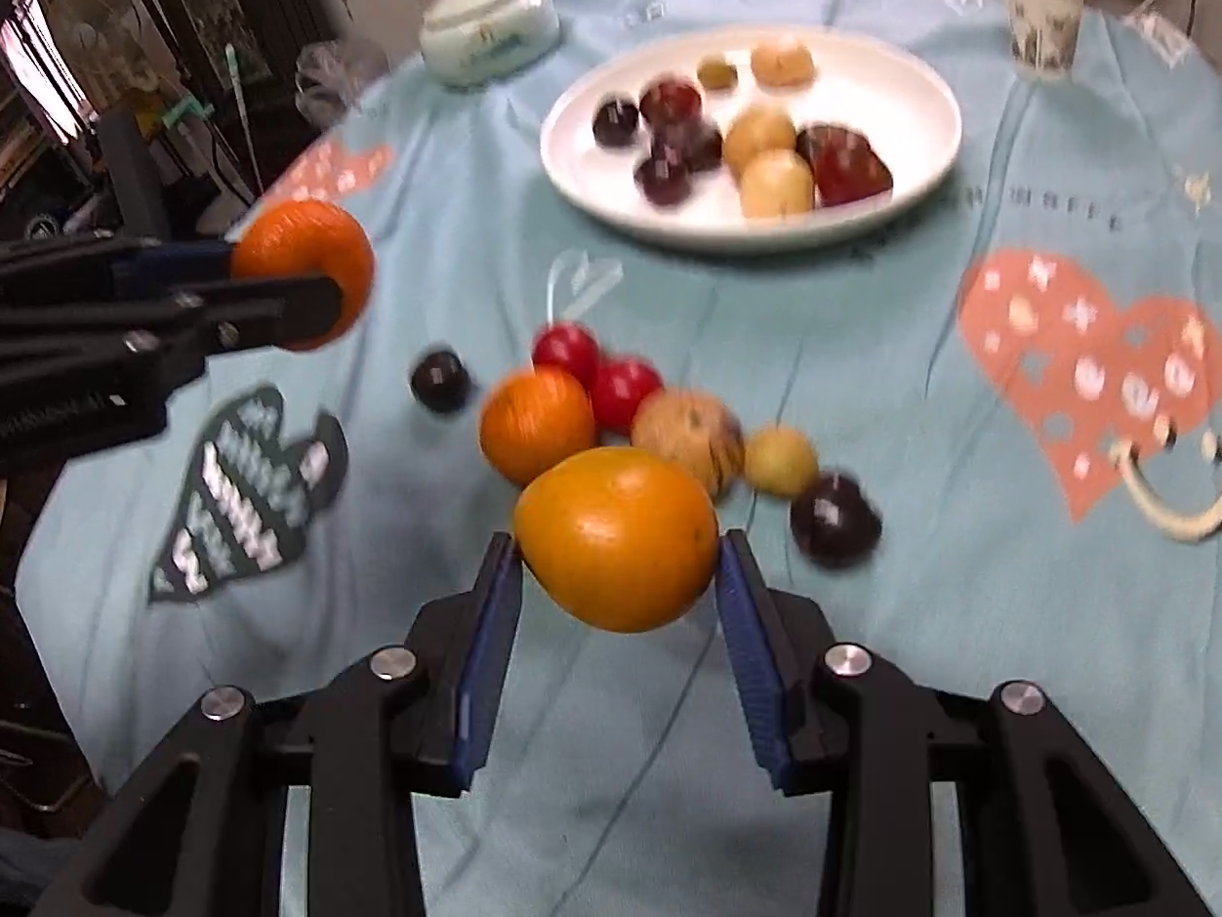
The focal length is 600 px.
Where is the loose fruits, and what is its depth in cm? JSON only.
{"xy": [612, 414], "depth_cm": 23.7}
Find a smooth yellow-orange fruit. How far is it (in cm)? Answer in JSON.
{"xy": [617, 536], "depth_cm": 10.4}
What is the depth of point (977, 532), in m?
0.19
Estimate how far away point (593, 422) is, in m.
0.24
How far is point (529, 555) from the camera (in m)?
0.11
